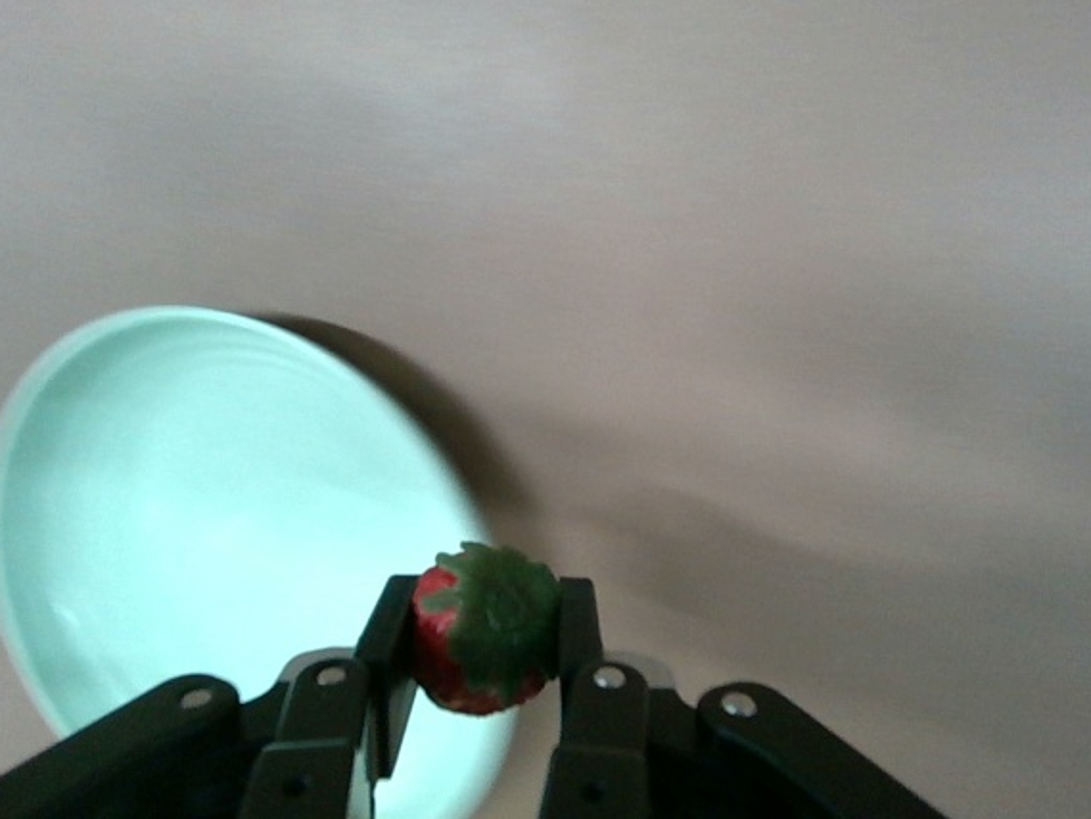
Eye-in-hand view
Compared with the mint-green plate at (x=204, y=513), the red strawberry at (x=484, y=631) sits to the right in the photo.
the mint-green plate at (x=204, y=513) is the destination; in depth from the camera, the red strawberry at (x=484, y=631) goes farther
